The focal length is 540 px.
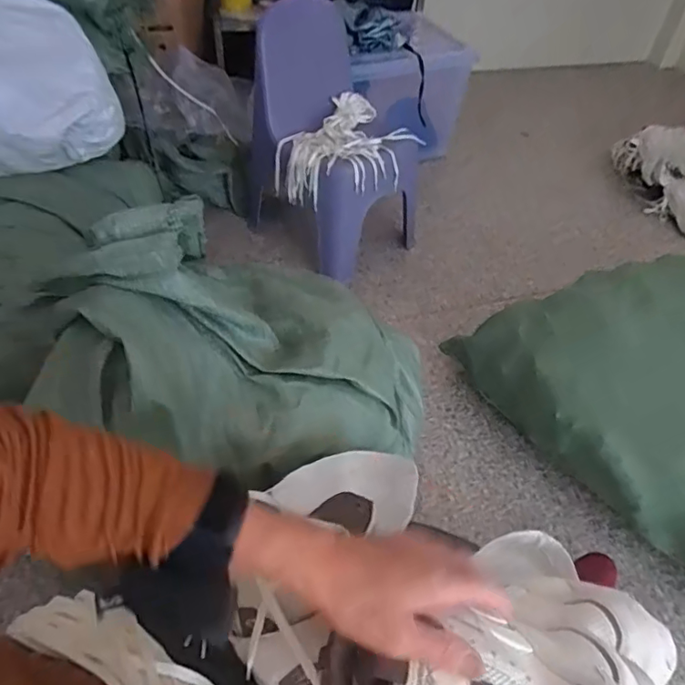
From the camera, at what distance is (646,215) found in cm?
170.7

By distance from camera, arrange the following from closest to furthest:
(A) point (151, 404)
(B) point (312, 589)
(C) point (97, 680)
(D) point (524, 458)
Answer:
(B) point (312, 589)
(C) point (97, 680)
(A) point (151, 404)
(D) point (524, 458)

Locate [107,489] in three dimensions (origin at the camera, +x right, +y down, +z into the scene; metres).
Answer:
(-0.146, 0.091, 0.331)

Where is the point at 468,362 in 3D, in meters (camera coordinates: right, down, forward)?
(0.272, 0.044, 1.157)

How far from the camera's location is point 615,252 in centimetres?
155.1

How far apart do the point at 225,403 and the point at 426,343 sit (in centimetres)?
74.6

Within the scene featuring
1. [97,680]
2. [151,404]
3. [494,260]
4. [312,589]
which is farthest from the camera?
[494,260]

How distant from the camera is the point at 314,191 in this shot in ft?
4.276

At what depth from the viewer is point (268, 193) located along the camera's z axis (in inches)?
59.43

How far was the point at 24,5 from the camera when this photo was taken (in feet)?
3.244

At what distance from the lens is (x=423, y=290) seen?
145.6cm

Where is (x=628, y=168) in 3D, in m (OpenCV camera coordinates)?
(0.962, -0.585, 1.805)

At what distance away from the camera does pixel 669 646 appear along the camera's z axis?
48.3 cm

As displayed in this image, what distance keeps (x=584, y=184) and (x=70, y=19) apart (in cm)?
159.6

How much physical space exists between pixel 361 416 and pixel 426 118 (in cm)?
121.7

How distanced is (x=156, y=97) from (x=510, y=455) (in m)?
1.378

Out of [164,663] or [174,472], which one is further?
[164,663]

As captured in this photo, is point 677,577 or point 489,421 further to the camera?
point 489,421

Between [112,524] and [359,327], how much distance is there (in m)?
0.464

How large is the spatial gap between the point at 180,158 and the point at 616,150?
4.727 feet

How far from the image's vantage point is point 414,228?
1.577 metres

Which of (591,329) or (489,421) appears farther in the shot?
(489,421)

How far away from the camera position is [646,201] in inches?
69.33
